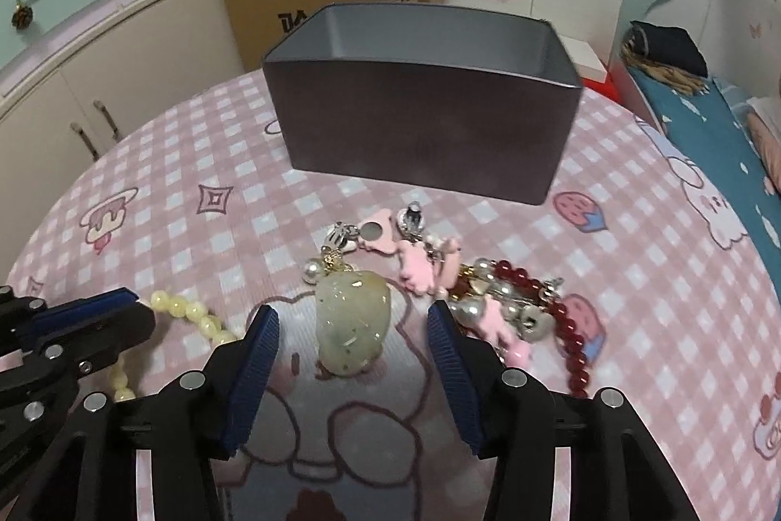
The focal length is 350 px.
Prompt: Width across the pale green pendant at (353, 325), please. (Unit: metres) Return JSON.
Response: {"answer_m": 0.029}

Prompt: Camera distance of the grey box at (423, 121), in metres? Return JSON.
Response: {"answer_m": 0.143}

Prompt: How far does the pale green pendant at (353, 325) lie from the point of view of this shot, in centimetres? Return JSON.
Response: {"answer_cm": 12.7}

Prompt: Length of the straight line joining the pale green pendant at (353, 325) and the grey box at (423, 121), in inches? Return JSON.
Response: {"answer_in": 3.6}

